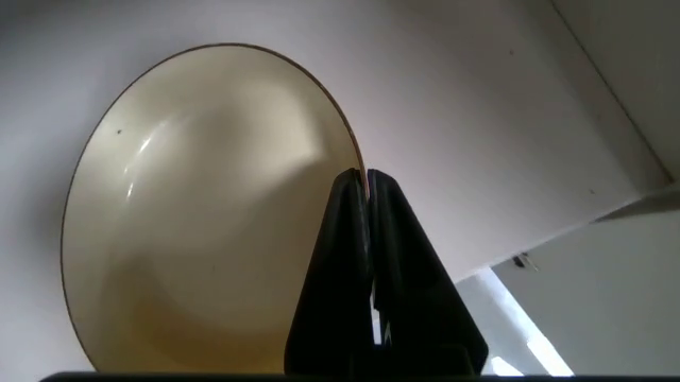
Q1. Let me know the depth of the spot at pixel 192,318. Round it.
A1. 16 centimeters

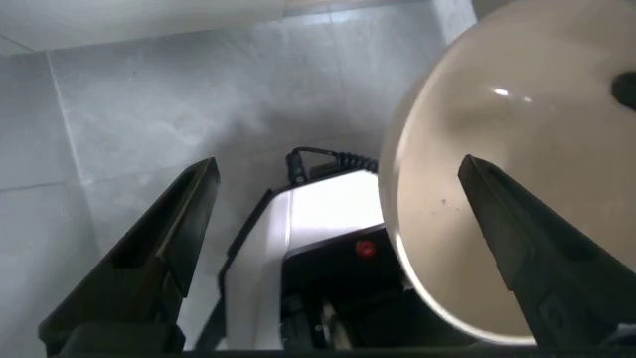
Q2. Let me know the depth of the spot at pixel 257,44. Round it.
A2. 66 centimeters

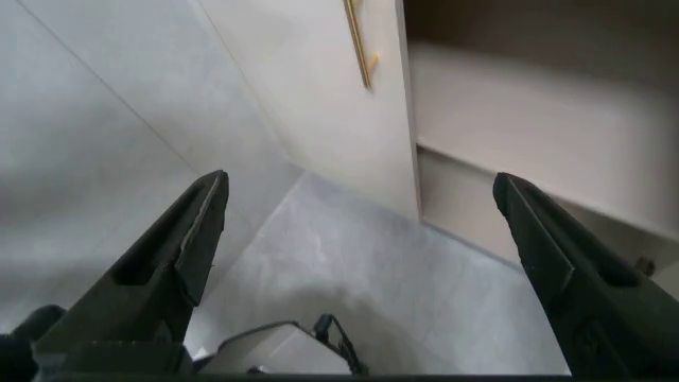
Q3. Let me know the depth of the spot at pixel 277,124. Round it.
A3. 83 centimeters

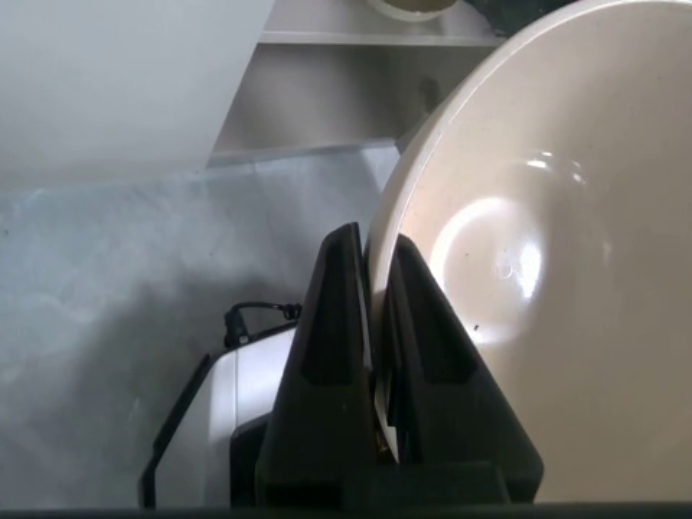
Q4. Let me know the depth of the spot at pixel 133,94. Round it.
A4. 48 centimeters

